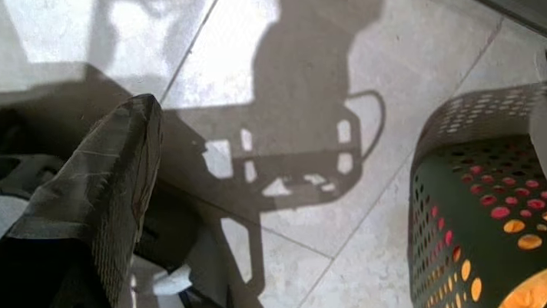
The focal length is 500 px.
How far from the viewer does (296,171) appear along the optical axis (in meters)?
0.67

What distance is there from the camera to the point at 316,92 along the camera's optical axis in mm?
620

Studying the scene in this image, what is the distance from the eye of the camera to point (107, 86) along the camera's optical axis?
61.2cm

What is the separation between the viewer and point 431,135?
25.49 inches

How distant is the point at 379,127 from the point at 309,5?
184 millimetres

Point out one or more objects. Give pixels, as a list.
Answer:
- perforated basket (474, 264)

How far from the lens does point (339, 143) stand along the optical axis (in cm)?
65.0

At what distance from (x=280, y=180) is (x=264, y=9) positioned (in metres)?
0.23

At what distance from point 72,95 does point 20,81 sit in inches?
2.40

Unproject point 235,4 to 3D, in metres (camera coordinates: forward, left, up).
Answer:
(0.574, 0.044, 0.174)

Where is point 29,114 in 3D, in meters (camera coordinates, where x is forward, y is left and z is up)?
(0.623, 0.297, 0.050)

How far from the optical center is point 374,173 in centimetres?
67.1

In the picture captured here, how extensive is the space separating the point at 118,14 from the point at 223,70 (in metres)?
0.14

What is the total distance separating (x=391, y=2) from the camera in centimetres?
57.4

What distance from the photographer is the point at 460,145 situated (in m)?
0.65

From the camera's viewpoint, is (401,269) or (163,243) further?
(401,269)
